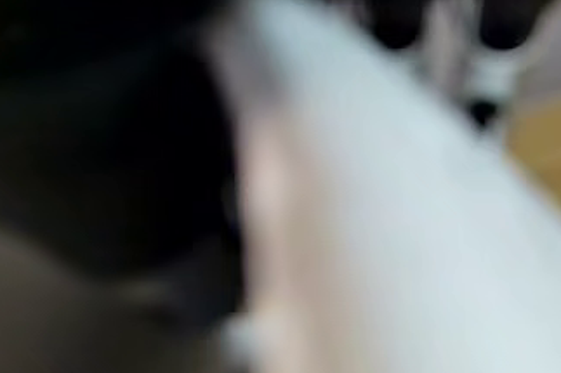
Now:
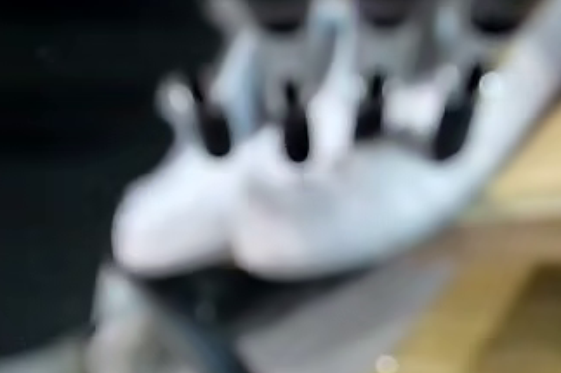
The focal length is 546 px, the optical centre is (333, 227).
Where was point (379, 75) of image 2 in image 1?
moved
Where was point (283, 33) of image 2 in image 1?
moved
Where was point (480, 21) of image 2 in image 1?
on the gripper
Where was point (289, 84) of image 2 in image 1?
moved
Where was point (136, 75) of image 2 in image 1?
on the gripper
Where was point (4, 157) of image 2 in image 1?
on the gripper
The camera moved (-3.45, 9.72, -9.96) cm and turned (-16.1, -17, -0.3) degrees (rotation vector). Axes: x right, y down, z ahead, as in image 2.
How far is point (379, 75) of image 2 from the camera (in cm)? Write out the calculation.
In image 1: it moved, so can't triangulate
Depth by eye ~ 13.6 cm
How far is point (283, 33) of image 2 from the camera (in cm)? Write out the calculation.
In image 1: it moved, so can't triangulate
Depth by eye ~ 12.2 cm
